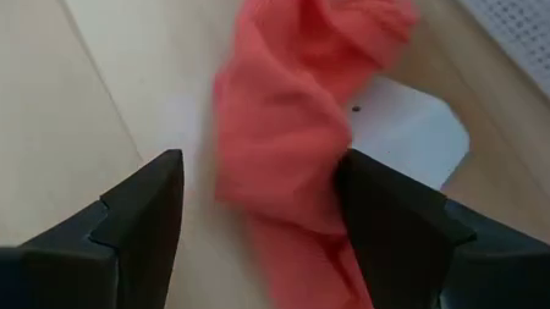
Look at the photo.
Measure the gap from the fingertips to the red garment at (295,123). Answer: Close to 1.7 centimetres.
